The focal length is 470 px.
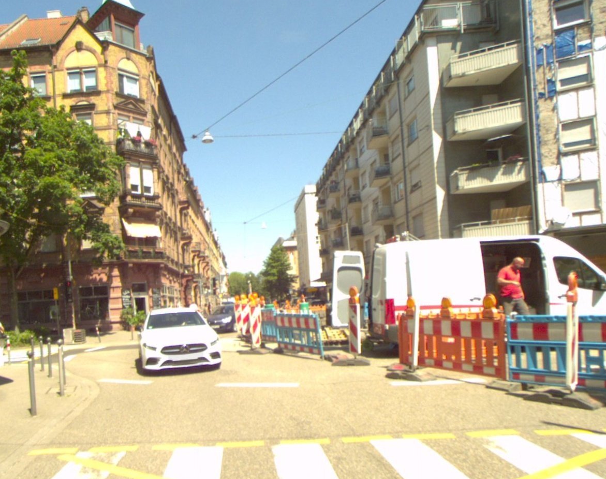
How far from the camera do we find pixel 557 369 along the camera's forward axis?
9.53 m

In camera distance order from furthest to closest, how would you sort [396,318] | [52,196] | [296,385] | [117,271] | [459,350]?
[117,271]
[52,196]
[396,318]
[459,350]
[296,385]

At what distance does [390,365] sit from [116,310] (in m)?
22.2

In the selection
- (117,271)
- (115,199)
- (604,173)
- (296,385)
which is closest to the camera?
(296,385)

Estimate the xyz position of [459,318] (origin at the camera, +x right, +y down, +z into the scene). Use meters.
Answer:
(3.07, 1.65, 10.08)

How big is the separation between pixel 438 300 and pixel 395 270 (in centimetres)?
105

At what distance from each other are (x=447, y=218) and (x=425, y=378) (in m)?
18.9

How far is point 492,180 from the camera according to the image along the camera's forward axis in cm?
2470

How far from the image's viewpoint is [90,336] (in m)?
25.6

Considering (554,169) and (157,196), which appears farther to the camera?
(157,196)

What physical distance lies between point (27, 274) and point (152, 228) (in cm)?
856

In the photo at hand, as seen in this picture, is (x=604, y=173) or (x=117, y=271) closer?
(x=604, y=173)

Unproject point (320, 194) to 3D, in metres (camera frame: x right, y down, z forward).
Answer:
(1.60, -5.45, 62.16)

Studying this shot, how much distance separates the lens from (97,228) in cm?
2367

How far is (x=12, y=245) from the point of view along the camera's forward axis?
69.8 feet

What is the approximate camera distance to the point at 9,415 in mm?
6567

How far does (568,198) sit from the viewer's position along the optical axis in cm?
2353

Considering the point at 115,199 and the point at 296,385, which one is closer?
the point at 296,385

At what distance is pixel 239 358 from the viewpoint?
41.7 feet

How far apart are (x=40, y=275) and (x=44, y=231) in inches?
200

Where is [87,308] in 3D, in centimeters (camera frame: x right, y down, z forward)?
(-1380, 433, 2791)

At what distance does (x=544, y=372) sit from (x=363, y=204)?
3240 centimetres

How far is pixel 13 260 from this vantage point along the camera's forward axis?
23.0m
